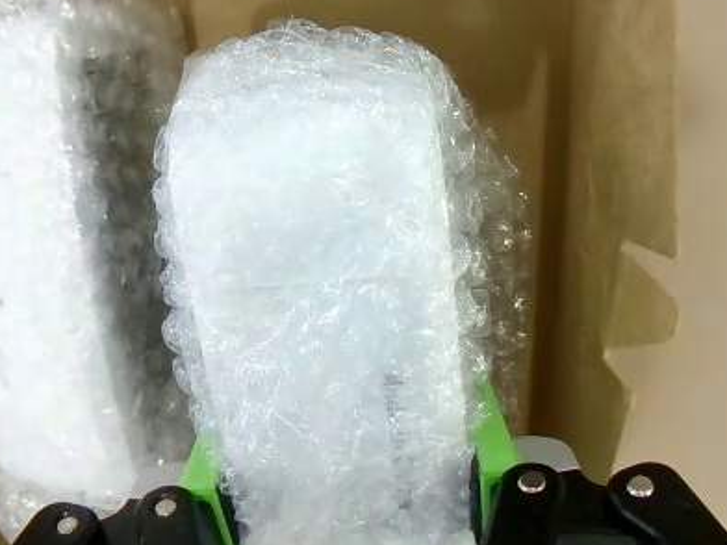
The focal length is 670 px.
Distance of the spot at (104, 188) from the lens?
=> 15.0 centimeters.
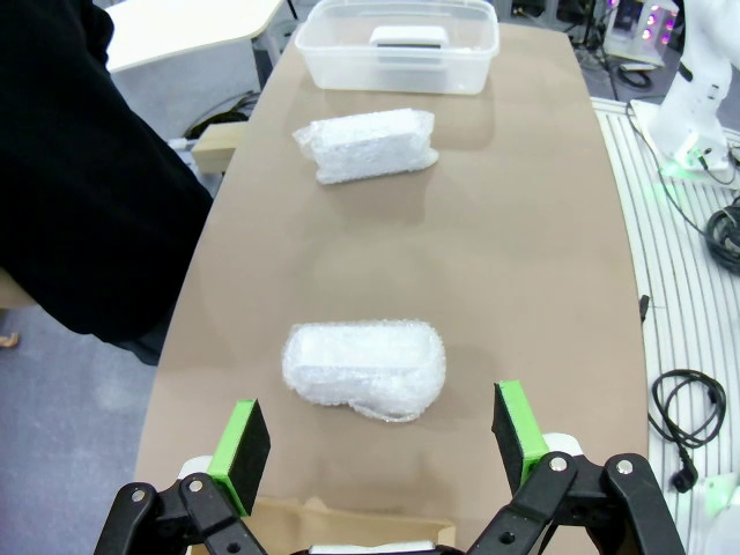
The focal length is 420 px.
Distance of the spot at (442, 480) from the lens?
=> 40.1 centimeters.
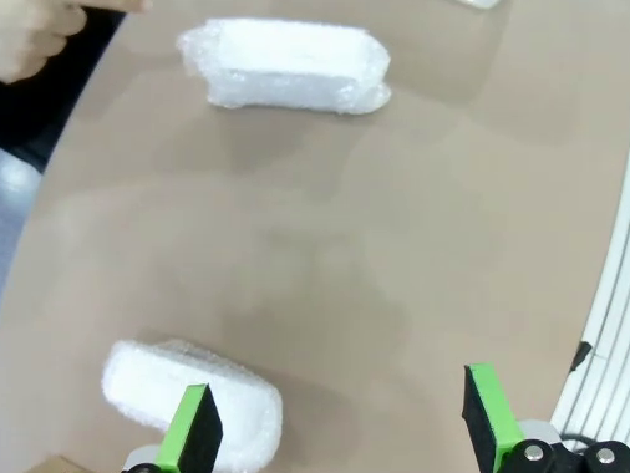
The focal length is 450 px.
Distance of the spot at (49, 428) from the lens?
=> 40.7 centimeters.
